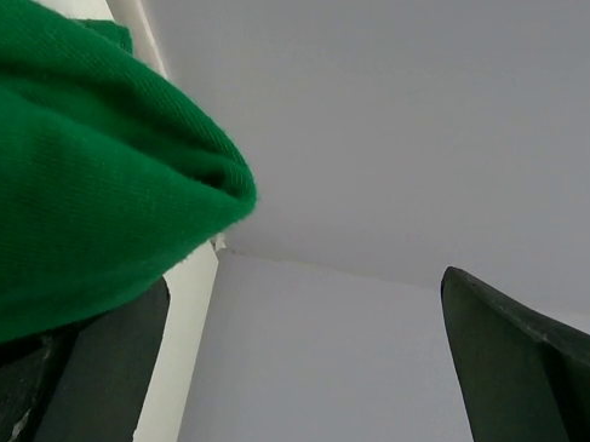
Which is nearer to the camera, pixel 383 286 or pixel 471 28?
pixel 471 28

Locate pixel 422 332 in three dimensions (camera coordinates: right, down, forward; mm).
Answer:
(150, 131, 558)

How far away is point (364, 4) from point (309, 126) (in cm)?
10.2

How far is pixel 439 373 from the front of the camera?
1.777 feet

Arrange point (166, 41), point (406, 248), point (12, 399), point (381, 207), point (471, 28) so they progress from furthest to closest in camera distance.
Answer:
point (406, 248), point (381, 207), point (166, 41), point (471, 28), point (12, 399)

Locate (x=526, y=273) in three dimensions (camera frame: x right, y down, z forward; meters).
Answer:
(0.237, 0.053, 0.477)

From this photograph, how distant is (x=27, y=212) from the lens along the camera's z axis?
74 mm

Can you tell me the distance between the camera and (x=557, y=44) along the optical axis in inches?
8.53

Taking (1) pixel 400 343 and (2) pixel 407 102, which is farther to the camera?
(1) pixel 400 343

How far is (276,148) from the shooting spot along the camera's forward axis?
34.2 cm

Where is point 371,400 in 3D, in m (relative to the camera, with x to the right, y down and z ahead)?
(0.086, 0.200, 0.531)

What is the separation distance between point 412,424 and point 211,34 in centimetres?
45.5

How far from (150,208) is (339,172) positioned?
28.1 centimetres

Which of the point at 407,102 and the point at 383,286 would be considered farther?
the point at 383,286

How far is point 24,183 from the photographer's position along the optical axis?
7.4 cm

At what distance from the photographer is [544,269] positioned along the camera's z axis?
459 mm

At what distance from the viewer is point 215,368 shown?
54.0 cm

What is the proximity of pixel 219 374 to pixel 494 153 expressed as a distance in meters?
0.385

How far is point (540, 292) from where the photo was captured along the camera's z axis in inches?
20.29

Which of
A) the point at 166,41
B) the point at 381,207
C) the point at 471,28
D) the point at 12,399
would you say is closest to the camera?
the point at 12,399

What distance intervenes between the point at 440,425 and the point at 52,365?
52.0cm

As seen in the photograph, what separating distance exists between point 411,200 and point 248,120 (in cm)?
14.7

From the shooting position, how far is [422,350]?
0.551 metres
